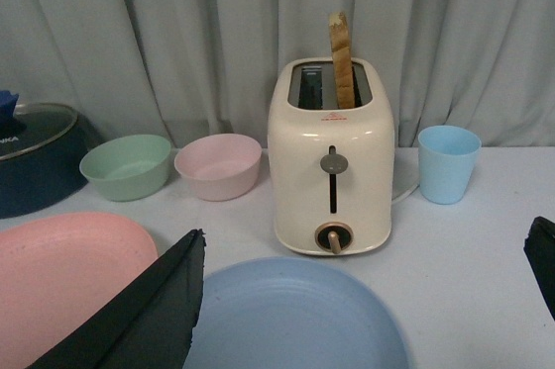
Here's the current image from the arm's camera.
To get my fingers lined up with the blue plate seen at (280, 316), which way and how far do I move sideways? A rough figure will do.
=> left: 0.04 m
what correction lines the end effector up with the pink plate seen at (64, 262)? horizontal and vertical
A rough figure will do.
=> left: 0.28 m, down: 0.26 m
Is the blue cup seen at (450, 155) less than 0.77 m from where the fingers end? Answer yes or no.
=> yes
i need the depth for the blue plate seen at (280, 316)
A rough figure will do.
=> 0.36 m
What is the forward (approach-axis) distance from the jaw tips to the pink plate seen at (64, 262)? A rough figure will do.
=> 0.23 m
